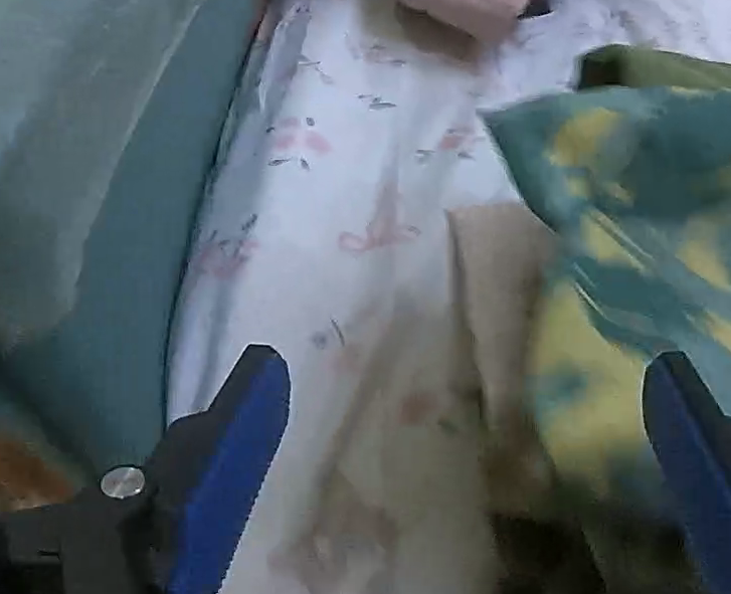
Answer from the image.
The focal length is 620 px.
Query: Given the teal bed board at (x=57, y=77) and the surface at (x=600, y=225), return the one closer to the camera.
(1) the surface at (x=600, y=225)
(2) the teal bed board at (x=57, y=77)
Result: 2
